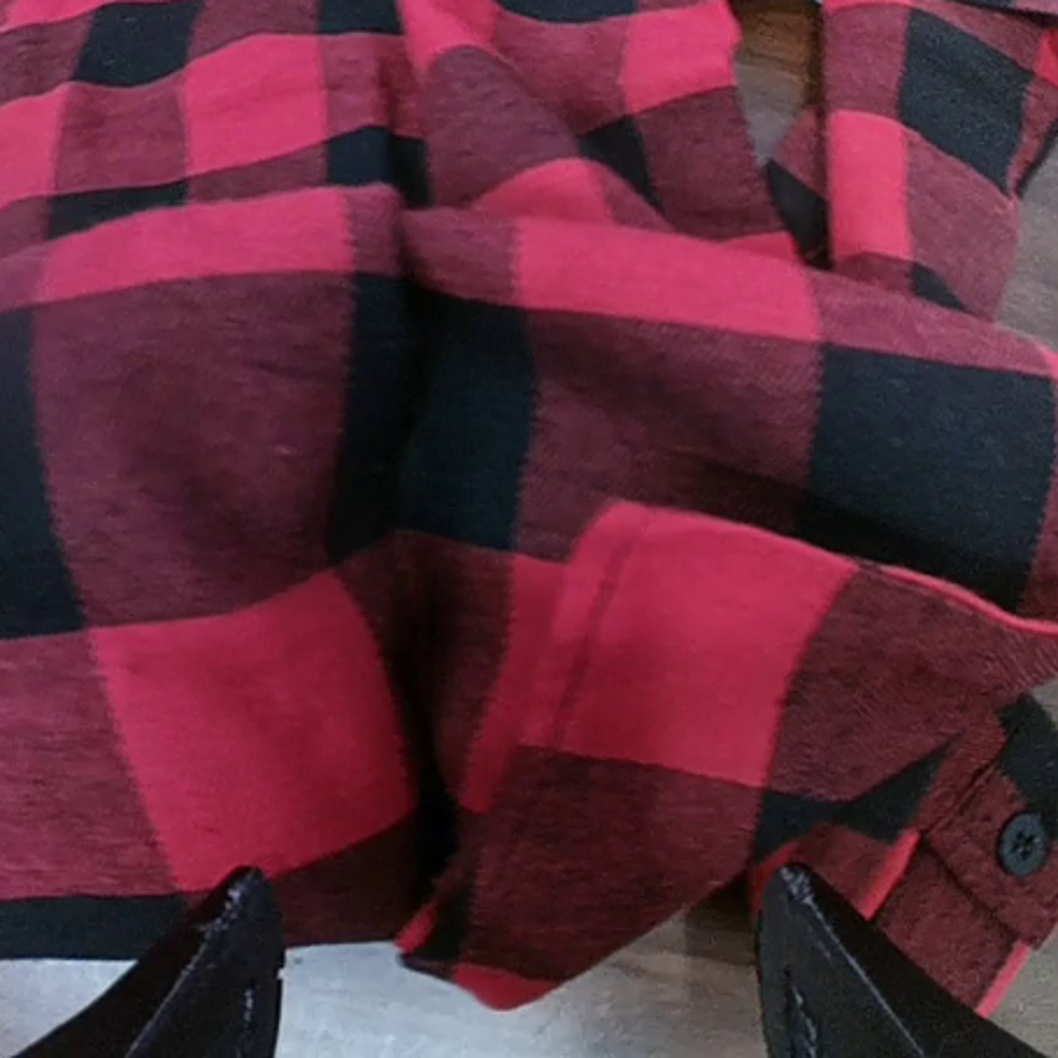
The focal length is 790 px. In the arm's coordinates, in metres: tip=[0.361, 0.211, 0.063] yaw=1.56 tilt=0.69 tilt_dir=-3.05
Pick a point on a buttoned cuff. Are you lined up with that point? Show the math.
Buttoned cuff: pixel (1019, 838)
Where the gripper would land, going straight down: (524, 903)
Error right in the image ≈ 0.094 m
Error up in the image ≈ -0.006 m (measured in the arm's xy plane; from this camera angle, the point appears above the landing spot)
Image right, in the arm's axes = (cos(yaw), sin(yaw)) = (cos(1.56), sin(1.56)) = (0.011, 1.000)
Image up, in the arm's axes = (-sin(yaw), cos(yaw)) = (-1.000, 0.011)
Move = error right × image right + error up × image up = 0.094 × (0.011, 1.000) + (-0.006) × (-1.000, 0.011) = (0.007, 0.094) m
New position = tip + move = (0.361, 0.211) + (0.007, 0.094) = (0.368, 0.305) m
Distance to move = √(0.007² + 0.094²) = 0.094 m
Lined up (within 0.02 m)? 0.094 ≥ 0.02, so no
